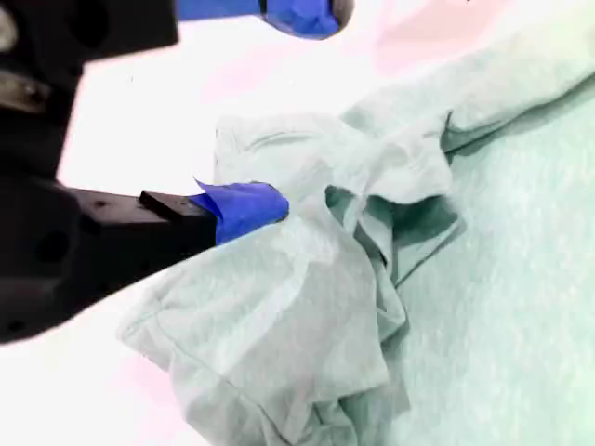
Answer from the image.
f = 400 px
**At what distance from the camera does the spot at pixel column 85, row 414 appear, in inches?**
8.5in

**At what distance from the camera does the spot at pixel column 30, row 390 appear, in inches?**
10.4in

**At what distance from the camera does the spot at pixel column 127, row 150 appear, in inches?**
11.9in

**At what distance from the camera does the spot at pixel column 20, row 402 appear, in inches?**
10.5in

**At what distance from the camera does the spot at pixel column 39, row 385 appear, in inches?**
10.2in

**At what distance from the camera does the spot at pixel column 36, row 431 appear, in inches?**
9.5in

